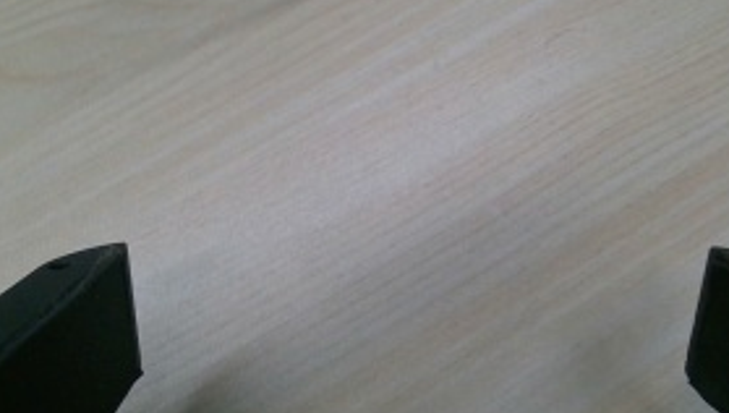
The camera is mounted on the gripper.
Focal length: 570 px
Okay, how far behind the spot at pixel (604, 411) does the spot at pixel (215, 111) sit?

Around 3.9 centimeters, I think.

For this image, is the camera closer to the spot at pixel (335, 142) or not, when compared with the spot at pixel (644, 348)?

no

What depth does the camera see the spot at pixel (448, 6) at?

15.2 centimeters or so.

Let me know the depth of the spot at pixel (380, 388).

Estimated at 10.5 centimeters.

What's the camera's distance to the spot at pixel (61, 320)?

6.9 centimeters.

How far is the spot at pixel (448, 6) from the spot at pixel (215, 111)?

Roughly 6.6 centimeters.

